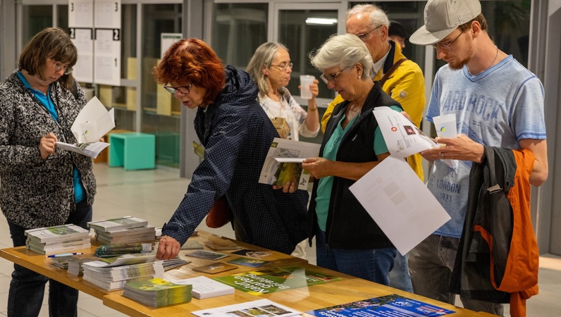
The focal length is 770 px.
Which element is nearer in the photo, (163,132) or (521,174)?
(521,174)

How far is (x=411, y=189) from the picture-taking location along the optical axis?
9.19 ft

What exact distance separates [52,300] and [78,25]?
997 centimetres

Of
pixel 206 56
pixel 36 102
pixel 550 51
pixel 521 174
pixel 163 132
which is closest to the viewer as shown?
pixel 521 174

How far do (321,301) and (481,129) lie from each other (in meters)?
0.91

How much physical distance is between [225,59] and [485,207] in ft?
27.4

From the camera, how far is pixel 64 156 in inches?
154

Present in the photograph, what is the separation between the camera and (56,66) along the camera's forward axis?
383cm

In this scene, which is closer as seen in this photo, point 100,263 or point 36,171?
point 100,263

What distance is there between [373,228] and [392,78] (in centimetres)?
123

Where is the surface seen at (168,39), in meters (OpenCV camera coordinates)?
(-1.66, -1.78, 11.50)

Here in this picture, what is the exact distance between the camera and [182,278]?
2.97 metres

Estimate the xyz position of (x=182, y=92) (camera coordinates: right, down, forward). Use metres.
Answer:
(-0.41, -0.28, 3.24)

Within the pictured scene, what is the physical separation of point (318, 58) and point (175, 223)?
2.87 ft

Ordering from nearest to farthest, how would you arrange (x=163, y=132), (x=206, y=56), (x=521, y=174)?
(x=521, y=174), (x=206, y=56), (x=163, y=132)

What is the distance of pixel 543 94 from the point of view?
115 inches

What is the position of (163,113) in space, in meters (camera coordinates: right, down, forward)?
(-1.79, -0.69, 11.81)

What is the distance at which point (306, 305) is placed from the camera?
2682mm

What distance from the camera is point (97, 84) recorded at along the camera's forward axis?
43.0 ft

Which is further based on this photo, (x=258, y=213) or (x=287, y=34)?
(x=287, y=34)

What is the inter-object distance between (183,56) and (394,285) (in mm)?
1478

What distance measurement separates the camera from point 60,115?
398cm

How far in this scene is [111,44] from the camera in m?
12.5
